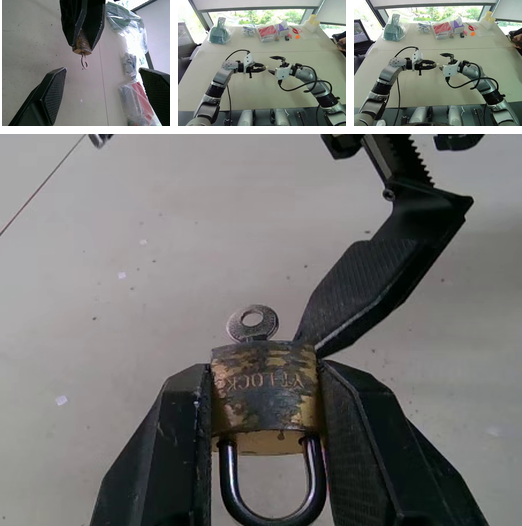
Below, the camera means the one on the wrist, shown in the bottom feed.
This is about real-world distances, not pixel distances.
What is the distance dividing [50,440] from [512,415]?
0.639 ft

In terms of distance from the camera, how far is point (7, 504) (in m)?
0.16

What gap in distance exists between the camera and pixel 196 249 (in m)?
0.28

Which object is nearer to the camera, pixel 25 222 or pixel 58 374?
pixel 58 374

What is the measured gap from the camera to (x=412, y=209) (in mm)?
145

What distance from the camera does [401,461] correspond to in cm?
6.6

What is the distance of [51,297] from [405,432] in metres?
0.23

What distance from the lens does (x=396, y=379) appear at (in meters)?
0.21

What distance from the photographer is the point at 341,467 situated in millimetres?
80

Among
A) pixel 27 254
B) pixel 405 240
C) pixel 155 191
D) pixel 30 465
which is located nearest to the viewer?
pixel 405 240

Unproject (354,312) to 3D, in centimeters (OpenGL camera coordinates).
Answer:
(2.4, 0.5, -12.2)

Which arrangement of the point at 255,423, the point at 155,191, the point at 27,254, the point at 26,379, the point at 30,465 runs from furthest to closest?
1. the point at 155,191
2. the point at 27,254
3. the point at 26,379
4. the point at 30,465
5. the point at 255,423

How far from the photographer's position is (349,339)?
0.12m

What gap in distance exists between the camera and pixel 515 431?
192 millimetres

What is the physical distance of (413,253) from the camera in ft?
0.43

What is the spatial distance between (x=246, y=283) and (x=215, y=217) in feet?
0.24

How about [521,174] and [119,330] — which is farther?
[521,174]

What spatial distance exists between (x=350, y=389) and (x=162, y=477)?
0.04 metres

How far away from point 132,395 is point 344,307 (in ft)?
0.38

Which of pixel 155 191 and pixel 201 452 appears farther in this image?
pixel 155 191

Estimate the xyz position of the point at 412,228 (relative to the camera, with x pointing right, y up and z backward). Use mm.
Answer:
(45, 30, -139)

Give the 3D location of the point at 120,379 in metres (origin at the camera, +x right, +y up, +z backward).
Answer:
(-0.066, -0.023, -0.209)
